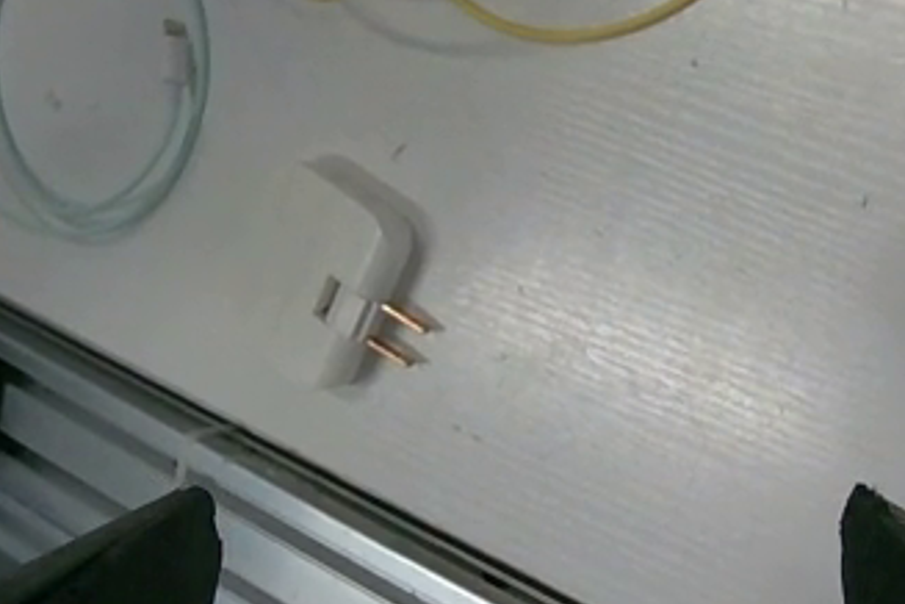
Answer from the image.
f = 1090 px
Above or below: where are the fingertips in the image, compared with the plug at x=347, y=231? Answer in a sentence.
The fingertips appear below the plug at x=347, y=231 in the image.
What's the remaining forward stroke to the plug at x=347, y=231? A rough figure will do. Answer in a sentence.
Along where the gripper points, the separation between its tips and the plug at x=347, y=231 is 17 centimetres.
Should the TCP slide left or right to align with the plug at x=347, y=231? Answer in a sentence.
To reach the plug at x=347, y=231, the hand has to go left.
